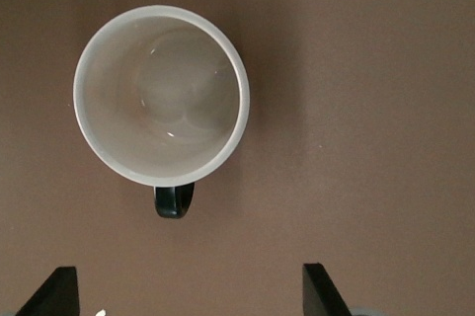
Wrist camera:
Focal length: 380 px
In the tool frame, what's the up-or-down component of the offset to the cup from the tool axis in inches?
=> up 3.1 inches
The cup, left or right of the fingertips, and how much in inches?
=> left 1.1 inches
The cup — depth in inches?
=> 11.3 inches
